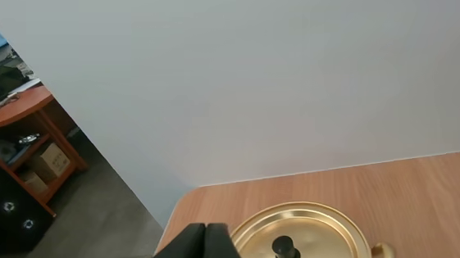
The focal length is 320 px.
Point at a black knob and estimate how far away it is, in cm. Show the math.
Pixel: (288, 255)
Endpoints: (275, 255), (297, 249)
Span in the image = sqrt((297 - 275)**2 + (255 - 249)**2) = 23 px
Real span ~ 2.4 cm
Depth = focal length * real span / span in the image = 320 * 2.4 / 23 = 33.4 cm
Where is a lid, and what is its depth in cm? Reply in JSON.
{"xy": [302, 248], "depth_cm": 34.5}
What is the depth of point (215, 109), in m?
0.49
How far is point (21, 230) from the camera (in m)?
1.81
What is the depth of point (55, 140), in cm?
223.1
